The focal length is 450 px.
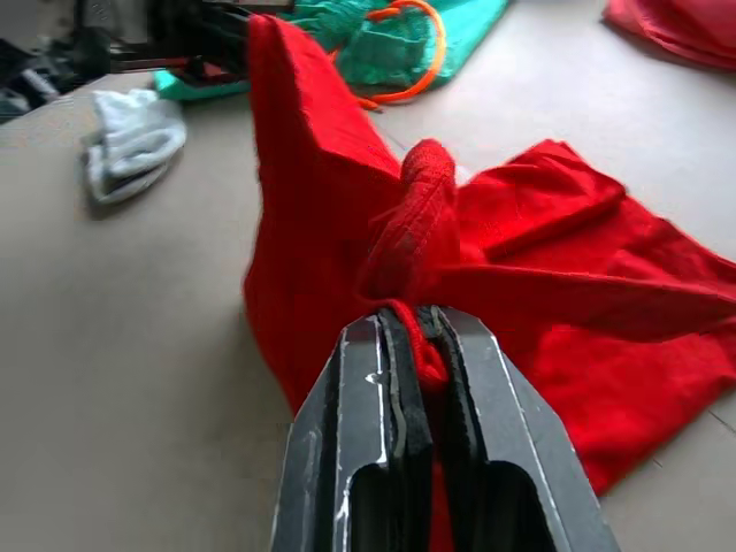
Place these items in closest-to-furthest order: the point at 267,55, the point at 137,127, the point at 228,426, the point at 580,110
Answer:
the point at 267,55 → the point at 228,426 → the point at 580,110 → the point at 137,127

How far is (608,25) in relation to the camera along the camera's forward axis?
0.412 metres

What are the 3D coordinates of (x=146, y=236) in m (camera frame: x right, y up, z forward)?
(-0.165, 0.028, 0.334)

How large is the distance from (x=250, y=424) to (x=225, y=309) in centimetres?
7.7

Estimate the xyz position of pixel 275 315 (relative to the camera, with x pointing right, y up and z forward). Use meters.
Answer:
(-0.045, -0.020, 0.216)

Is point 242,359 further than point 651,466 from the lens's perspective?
Yes

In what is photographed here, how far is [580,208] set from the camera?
10.64 inches

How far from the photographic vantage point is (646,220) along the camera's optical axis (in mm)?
262

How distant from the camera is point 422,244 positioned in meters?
0.095

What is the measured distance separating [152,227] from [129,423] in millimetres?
153

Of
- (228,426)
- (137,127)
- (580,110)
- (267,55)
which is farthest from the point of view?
(137,127)

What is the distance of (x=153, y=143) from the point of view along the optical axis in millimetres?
411

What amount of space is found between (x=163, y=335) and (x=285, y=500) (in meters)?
0.248

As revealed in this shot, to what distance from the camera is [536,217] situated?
10.88 inches

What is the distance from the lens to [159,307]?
0.943 ft

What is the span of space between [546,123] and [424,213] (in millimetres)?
298

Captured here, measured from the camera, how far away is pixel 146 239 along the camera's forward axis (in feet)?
1.088

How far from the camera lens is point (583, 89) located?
36.3 centimetres

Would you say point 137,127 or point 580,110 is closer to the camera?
point 580,110

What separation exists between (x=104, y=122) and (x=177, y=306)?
0.869 feet

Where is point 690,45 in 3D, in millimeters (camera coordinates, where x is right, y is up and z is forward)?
(258, 184, 356)

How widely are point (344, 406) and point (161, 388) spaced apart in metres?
0.227

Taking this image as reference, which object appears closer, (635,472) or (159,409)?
(635,472)
